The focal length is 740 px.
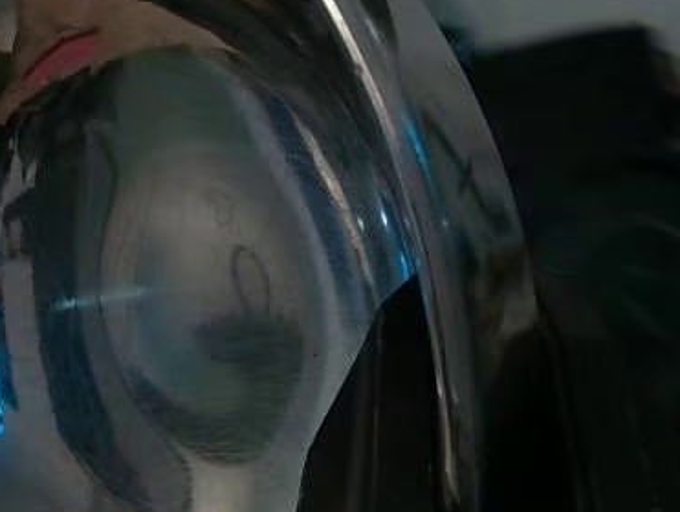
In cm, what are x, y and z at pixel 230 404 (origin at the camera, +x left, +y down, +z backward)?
(1.9, 2.6, -13.5)

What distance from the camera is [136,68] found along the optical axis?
129mm

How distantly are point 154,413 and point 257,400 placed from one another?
0.97 inches

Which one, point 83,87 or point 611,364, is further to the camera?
point 83,87

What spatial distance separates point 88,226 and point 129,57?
3.5cm

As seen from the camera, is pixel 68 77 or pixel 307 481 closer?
pixel 307 481

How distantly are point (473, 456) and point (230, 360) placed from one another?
0.236ft

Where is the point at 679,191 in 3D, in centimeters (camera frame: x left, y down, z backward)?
(-38.8, -7.3, -83.0)

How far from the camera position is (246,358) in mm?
131

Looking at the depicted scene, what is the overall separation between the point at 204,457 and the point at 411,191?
0.292 ft

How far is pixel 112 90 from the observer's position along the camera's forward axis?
133mm

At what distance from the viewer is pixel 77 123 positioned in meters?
0.14

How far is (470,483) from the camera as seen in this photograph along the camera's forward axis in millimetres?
68

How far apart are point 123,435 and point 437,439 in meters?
0.10

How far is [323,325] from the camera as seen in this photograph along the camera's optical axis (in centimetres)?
12.0

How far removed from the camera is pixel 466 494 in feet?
0.22

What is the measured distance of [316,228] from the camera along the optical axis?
0.381ft

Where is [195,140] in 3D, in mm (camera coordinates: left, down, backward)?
(24, -20, -127)

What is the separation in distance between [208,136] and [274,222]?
0.02 metres

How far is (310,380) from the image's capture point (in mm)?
124

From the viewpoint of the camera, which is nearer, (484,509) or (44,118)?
(484,509)
